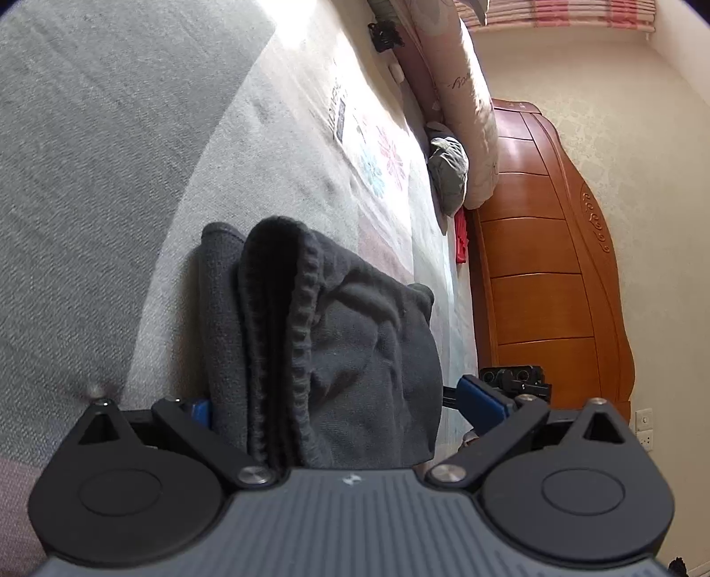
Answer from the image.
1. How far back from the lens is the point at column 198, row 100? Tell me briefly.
Its depth is about 132 millimetres.
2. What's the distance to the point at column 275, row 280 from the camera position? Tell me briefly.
Looks like 132 millimetres.
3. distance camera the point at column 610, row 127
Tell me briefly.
It's about 1276 millimetres away.
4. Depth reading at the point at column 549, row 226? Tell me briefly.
About 1173 millimetres.
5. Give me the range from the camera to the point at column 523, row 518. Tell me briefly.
About 44 millimetres from the camera.
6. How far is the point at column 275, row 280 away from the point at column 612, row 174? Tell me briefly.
1854 millimetres or so.
